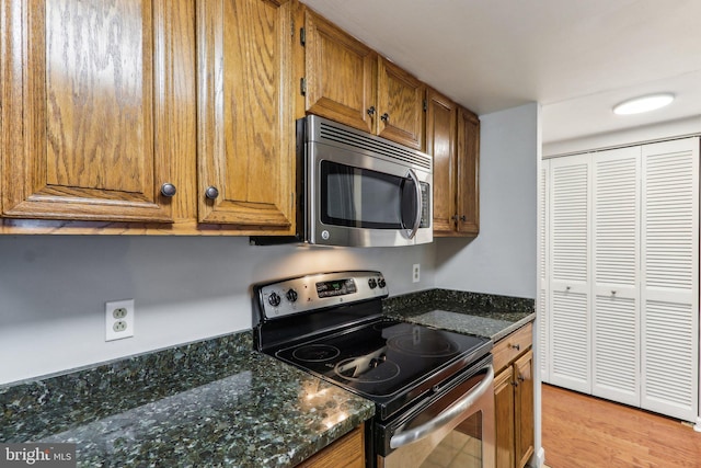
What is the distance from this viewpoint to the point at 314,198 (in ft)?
3.65

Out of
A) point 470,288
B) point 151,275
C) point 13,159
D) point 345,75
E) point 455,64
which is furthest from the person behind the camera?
point 470,288

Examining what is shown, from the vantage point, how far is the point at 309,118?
1.12 m

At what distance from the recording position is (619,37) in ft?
4.50

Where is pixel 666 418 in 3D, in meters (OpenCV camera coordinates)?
(2.34, 1.36, 2.54)

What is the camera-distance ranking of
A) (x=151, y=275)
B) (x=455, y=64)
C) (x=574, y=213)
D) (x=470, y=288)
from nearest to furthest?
(x=151, y=275) < (x=455, y=64) < (x=470, y=288) < (x=574, y=213)

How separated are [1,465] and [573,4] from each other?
1997 mm

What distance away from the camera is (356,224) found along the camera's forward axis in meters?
1.25

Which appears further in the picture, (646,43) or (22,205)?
(646,43)

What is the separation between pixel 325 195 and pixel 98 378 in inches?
33.7

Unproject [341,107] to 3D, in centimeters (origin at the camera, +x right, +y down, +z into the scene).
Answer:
(-4, -48, 131)

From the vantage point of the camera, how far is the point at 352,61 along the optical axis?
137 cm

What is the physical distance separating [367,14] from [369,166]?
0.54 meters

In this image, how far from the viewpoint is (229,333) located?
4.24ft

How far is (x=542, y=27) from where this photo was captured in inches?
51.3

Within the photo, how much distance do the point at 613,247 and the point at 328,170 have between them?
2.71 metres

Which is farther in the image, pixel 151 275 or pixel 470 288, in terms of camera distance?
pixel 470 288

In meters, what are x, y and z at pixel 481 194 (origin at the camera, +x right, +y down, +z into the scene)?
(0.87, -0.26, 2.28)

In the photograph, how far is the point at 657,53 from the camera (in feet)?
4.91

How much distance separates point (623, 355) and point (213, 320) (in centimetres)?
310

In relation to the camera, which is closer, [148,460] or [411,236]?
[148,460]

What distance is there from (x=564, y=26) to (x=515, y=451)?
2.00 metres

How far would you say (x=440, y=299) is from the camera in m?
2.45
